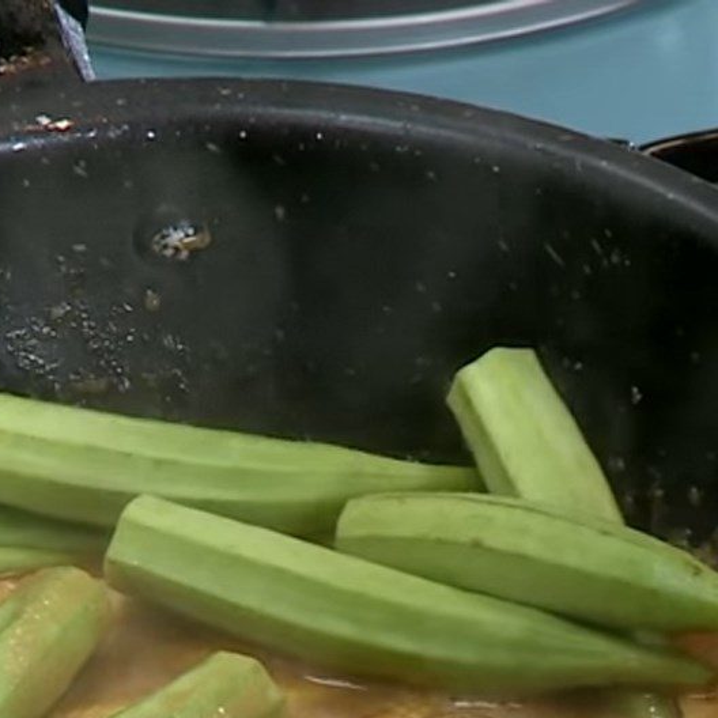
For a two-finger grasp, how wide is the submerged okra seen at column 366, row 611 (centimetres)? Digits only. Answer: 2.2
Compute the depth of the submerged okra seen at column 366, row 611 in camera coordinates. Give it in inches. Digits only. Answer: 23.1
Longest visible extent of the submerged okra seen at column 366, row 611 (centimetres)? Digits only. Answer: 12.0
